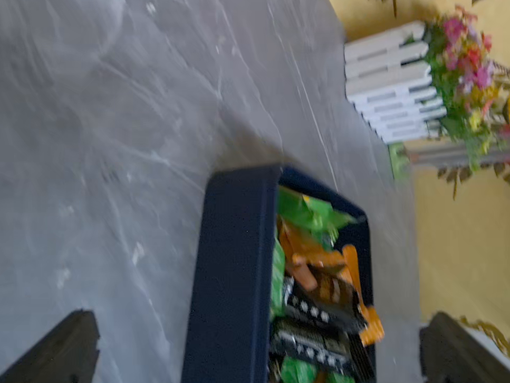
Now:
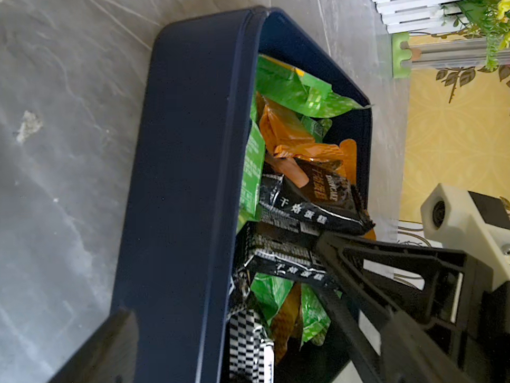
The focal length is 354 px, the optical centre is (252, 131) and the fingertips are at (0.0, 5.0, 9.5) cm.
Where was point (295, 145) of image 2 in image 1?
[307, 253]
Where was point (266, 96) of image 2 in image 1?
[283, 217]
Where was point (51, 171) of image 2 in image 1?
[149, 282]
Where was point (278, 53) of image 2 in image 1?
[290, 183]
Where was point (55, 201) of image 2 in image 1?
[150, 302]
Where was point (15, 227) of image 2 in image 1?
[129, 321]
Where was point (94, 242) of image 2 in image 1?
[170, 333]
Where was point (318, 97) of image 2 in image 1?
[320, 217]
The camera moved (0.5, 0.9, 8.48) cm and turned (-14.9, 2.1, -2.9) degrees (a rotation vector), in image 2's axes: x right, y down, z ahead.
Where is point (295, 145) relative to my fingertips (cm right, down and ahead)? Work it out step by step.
In image 1: (307, 253)
Lens distortion: small, but non-square pixels can throw off triangulation
Depth by eye ≈ 20.9 cm
Right of the camera = (x - centre x) × depth / focal length = (295 - 252) × 20.9 / 354 = 2.5 cm
Down from the camera = (y - centre y) × depth / focal length = (145 - 131) × 20.9 / 354 = 0.8 cm
Offset = (right, down, depth) - fingertips = (2.5, 0.8, 20.9) - (0.0, 5.0, 9.5) = (2.5, -4.2, 11.4) cm
Between the fingers? no
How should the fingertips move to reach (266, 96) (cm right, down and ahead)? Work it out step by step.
In image 1: (283, 217)
Lens distortion: small, but non-square pixels can throw off triangulation
Depth by eye ≈ 20.9 cm
Right of the camera ≈ 0.8 cm
Down from the camera ≈ -1.9 cm
Offset = (right, down, depth) - fingertips = (0.8, -1.9, 20.9) - (0.0, 5.0, 9.5) = (0.8, -6.9, 11.4) cm
Between the fingers? no
